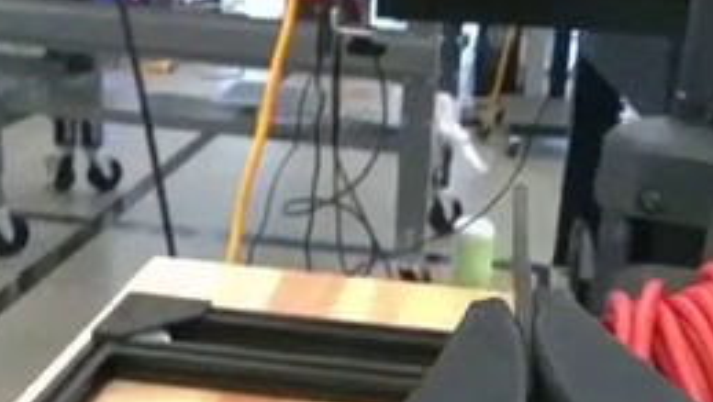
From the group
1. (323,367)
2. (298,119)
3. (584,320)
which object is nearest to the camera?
(584,320)

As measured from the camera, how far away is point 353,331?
0.60m

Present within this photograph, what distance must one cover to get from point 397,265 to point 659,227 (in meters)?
2.07

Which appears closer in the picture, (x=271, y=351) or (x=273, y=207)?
(x=271, y=351)

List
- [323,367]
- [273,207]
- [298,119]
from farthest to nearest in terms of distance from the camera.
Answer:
[273,207]
[298,119]
[323,367]

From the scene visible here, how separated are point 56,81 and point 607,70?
69.60 inches

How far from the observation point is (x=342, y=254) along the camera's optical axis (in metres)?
2.40

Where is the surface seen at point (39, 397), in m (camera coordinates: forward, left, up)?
(0.514, 0.176, -0.110)

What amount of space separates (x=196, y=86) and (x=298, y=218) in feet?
1.66

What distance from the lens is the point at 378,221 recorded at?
95.06 inches

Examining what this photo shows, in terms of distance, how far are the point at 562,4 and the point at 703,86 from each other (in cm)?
58.4

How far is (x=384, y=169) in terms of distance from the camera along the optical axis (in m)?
2.39

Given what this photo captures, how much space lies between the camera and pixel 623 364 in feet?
0.27

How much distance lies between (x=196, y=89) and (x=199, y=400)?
2.22 m

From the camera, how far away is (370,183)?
2.40 meters

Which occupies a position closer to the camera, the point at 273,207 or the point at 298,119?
the point at 298,119

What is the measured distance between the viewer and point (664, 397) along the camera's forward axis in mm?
73

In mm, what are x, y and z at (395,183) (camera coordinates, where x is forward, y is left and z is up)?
(2351, -107, 47)

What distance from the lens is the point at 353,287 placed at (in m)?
0.69

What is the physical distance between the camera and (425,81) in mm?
2117

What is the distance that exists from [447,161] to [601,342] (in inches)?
99.52

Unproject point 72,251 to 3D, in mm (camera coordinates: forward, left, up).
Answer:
(2509, 769, -139)
